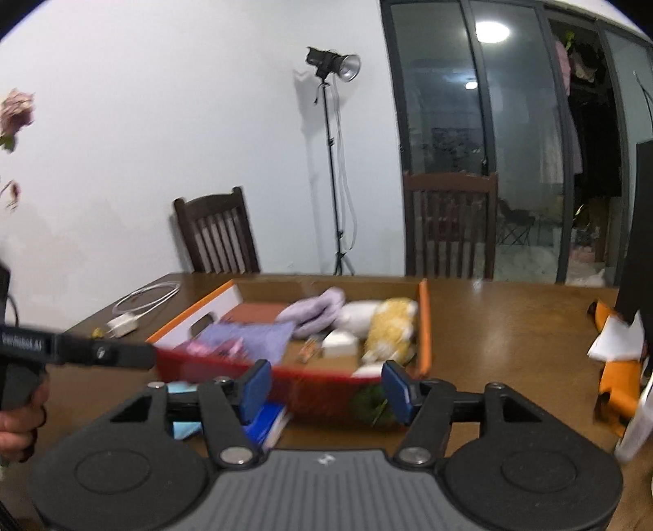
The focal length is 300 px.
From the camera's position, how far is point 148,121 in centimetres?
73.0

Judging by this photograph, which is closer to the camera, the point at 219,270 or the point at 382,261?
the point at 219,270

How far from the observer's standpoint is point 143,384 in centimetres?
36.0

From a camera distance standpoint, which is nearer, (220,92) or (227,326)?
(227,326)

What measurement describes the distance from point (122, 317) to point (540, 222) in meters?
2.251

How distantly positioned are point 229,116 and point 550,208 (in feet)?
6.532

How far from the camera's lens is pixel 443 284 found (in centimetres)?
58.5

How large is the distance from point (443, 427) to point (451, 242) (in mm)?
1297

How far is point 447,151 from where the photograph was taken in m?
1.693

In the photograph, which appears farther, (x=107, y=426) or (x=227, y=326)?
(x=227, y=326)

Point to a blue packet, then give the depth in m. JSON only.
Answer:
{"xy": [269, 421], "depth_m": 0.263}

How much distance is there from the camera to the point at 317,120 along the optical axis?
173.1cm

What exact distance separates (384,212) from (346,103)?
753mm

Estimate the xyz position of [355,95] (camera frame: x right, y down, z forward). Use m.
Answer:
(0.174, -1.243, 1.598)

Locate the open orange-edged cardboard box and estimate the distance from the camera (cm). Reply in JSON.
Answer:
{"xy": [425, 323], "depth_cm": 31.4}

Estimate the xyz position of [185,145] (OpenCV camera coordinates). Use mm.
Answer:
(-510, -535, 909)

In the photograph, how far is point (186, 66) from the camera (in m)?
0.804

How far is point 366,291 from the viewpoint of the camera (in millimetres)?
461

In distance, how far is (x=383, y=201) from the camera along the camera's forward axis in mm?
1829
